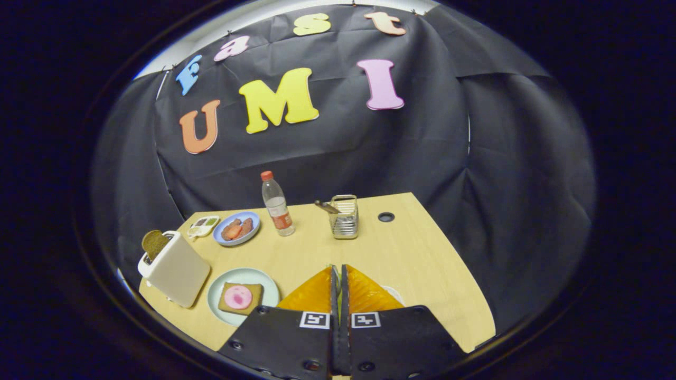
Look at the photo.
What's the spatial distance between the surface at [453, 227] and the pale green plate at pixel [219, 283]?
About 46.2 in, straight-line.
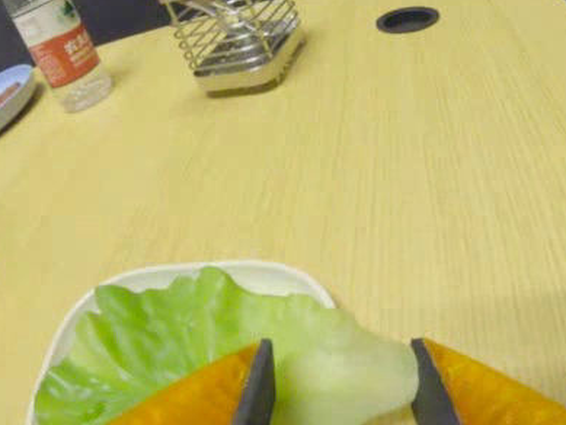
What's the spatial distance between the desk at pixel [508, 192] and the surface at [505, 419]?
About 6.0 in, straight-line.
